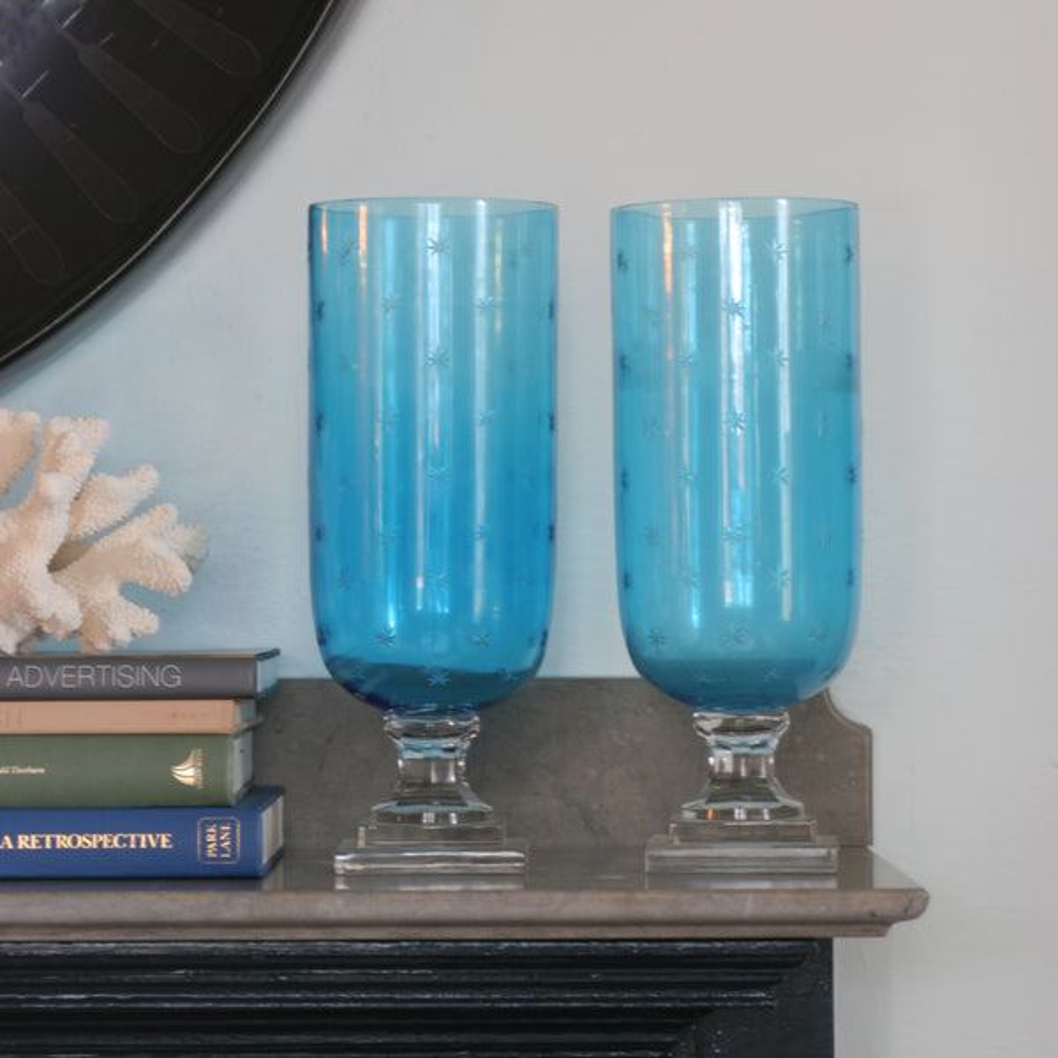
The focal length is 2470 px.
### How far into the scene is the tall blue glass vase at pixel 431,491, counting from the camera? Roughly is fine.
1.40m or so.

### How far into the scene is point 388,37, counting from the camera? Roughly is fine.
1.56m or so.

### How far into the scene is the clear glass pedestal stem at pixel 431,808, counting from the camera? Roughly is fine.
1.41m or so.

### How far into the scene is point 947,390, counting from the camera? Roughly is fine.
1.54m or so.

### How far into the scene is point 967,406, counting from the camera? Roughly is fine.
1.54m or so.

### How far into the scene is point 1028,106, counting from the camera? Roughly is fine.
1.54m or so.

